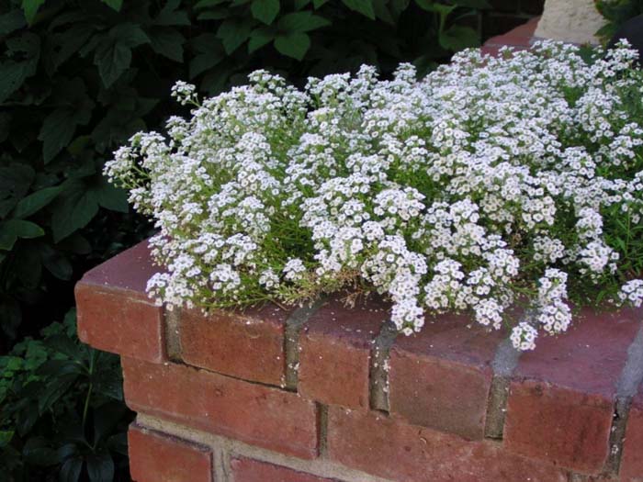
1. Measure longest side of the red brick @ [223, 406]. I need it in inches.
roughly 6.9 inches
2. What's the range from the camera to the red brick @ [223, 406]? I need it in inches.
roughly 43.8 inches
